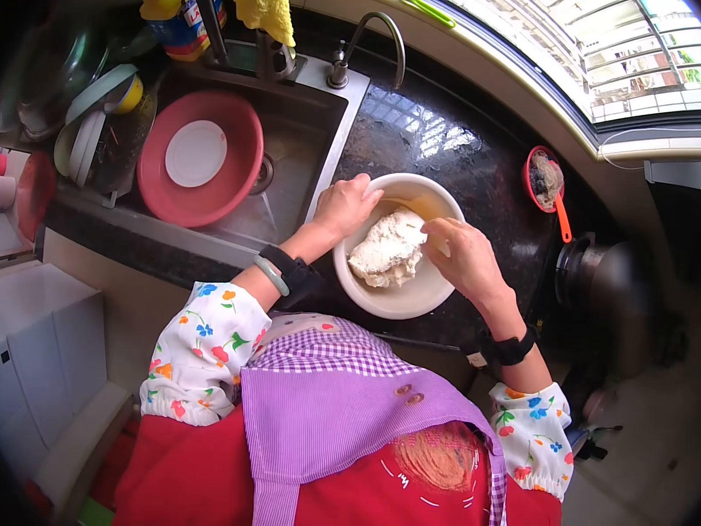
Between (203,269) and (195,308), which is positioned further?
(203,269)

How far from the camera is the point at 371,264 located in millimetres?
433

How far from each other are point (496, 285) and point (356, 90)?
44.0 centimetres

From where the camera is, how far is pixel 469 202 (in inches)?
21.41

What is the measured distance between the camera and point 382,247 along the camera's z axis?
440mm

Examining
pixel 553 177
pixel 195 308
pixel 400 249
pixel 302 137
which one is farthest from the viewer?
pixel 302 137

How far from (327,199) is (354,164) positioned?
148 millimetres

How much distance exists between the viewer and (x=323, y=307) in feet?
1.774

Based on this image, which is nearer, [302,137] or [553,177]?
[553,177]

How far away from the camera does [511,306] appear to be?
273 millimetres

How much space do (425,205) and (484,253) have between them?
0.652 ft

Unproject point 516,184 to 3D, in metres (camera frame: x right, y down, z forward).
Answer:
(0.413, -0.198, 0.558)

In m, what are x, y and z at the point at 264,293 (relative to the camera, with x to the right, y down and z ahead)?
(-0.101, 0.036, 0.302)

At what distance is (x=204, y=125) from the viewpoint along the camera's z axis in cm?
54.3

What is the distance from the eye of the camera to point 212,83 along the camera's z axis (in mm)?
422

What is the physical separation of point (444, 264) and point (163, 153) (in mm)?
702

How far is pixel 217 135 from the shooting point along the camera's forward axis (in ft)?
1.841

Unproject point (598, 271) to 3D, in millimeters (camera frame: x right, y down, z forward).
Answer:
(664, 24, 491)

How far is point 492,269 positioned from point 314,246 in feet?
0.714

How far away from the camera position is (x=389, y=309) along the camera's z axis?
1.396 feet

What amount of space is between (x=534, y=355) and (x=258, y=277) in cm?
35.1

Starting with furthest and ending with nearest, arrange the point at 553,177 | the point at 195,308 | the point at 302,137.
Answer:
1. the point at 302,137
2. the point at 553,177
3. the point at 195,308
